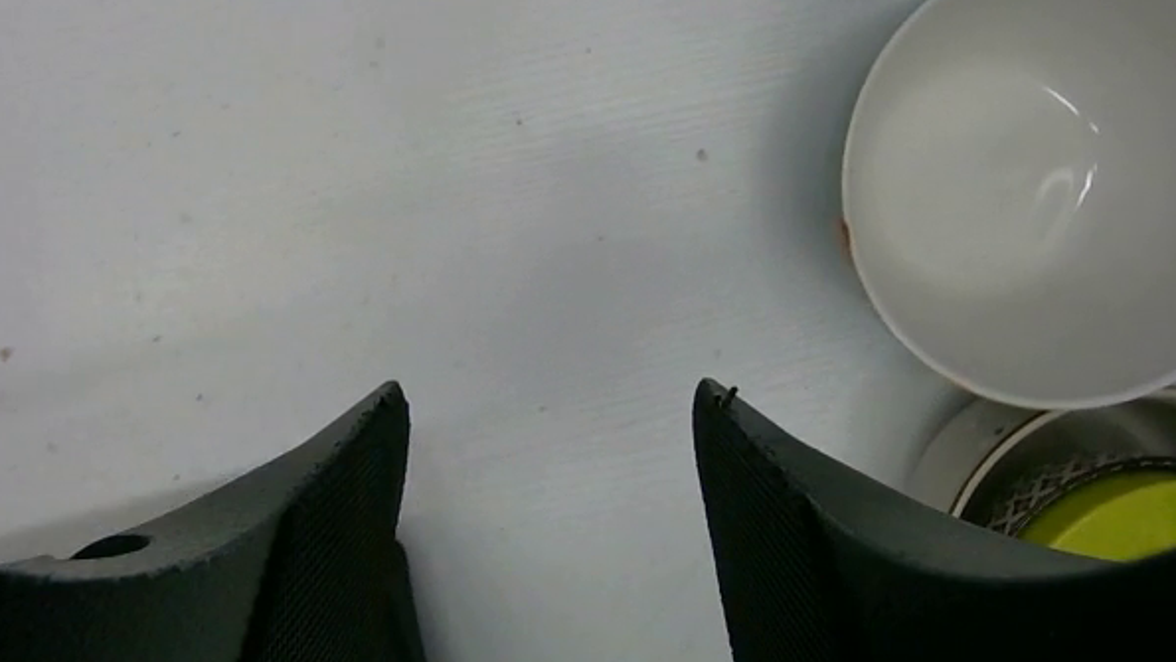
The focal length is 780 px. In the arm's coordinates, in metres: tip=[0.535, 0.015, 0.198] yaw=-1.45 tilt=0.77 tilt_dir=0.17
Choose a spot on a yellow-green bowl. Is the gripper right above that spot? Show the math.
Yellow-green bowl: pixel (1107, 512)
Going straight down, the gripper lands at: (574, 283)
Error right in the image ~ 0.179 m
Error up in the image ~ -0.067 m
Image right, in the arm's axes = (cos(yaw), sin(yaw)) = (cos(-1.45), sin(-1.45)) = (0.121, -0.993)
Image up, in the arm's axes = (-sin(yaw), cos(yaw)) = (0.993, 0.121)
Move = error right * image right + error up * image up = 0.179 * (0.121, -0.993) + (-0.067) * (0.993, 0.121) = (-0.045, -0.186) m
Target = tip + move = (0.535, 0.015) + (-0.045, -0.186) = (0.490, -0.171) m
Length of the move = sqrt((-0.045)**2 + (-0.186)**2) = 0.191 m
Lined up (within 0.02 m)? 0.191 >= 0.02, so no
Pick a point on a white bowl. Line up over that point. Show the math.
White bowl: pixel (1008, 166)
Going straight down, the gripper lands at: (574, 283)
Error right in the image ~ 0.179 m
Error up in the image ~ 0.051 m
Image right, in the arm's axes = (cos(yaw), sin(yaw)) = (cos(-1.45), sin(-1.45)) = (0.121, -0.993)
Image up, in the arm's axes = (-sin(yaw), cos(yaw)) = (0.993, 0.121)
Move = error right * image right + error up * image up = 0.179 * (0.121, -0.993) + 0.051 * (0.993, 0.121) = (0.072, -0.172) m
Target = tip + move = (0.535, 0.015) + (0.072, -0.172) = (0.607, -0.157) m
Length of the move = sqrt(0.072**2 + (-0.172)**2) = 0.186 m
Lined up to begin with (within 0.02 m)? 0.186 >= 0.02, so no
